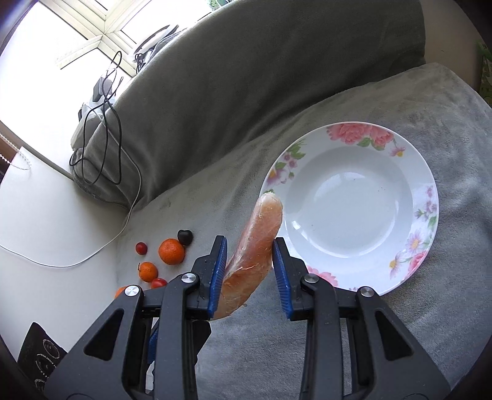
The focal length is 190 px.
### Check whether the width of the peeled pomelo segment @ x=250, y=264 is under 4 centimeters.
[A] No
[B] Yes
B

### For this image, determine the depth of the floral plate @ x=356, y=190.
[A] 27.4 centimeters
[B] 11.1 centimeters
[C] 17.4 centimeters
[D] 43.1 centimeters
C

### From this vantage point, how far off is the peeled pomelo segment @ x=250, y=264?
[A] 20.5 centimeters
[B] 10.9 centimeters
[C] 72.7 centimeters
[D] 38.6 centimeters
B

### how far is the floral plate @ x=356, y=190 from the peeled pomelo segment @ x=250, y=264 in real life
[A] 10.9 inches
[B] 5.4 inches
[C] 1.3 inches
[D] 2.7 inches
B

